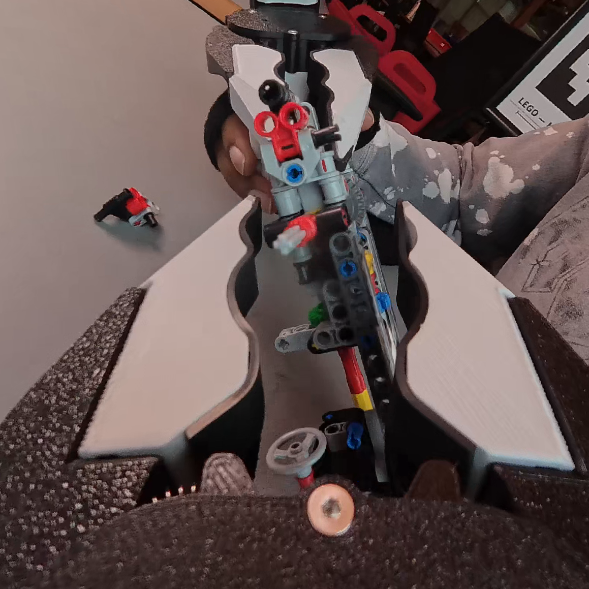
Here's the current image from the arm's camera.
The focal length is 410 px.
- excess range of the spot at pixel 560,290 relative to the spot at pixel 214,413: 21.3 cm.
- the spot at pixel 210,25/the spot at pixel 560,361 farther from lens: The spot at pixel 210,25.
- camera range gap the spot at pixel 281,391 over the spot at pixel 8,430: 17.2 cm.
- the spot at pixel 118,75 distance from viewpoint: 33.5 cm.
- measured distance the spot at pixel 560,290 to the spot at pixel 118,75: 38.7 cm.
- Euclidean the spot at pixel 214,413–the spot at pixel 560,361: 6.3 cm.
